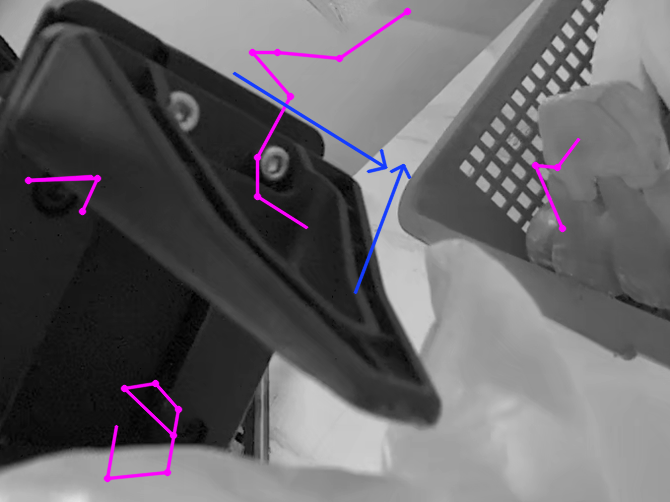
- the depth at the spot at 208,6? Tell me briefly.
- The depth at the spot at 208,6 is 68.0 cm.
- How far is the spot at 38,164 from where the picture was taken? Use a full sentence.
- The distance between the lens and the spot at 38,164 is 11.4 cm.
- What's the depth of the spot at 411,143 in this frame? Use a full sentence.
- From the viewpoint of this photo, the spot at 411,143 is 68.2 cm away.
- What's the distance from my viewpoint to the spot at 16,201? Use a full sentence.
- Seen from the camera, the spot at 16,201 lies at a depth of 12.4 cm.
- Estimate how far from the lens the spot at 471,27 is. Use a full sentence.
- In this image, the depth of the spot at 471,27 is roughly 71.0 cm.
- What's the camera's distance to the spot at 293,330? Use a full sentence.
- The photo places the spot at 293,330 at a depth of 8.3 cm.
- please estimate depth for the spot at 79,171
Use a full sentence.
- The camera is separated from the spot at 79,171 by 10.7 cm.
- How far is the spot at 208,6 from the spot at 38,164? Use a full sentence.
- The real-world distance between the spot at 208,6 and the spot at 38,164 is approximately 61.2 cm.
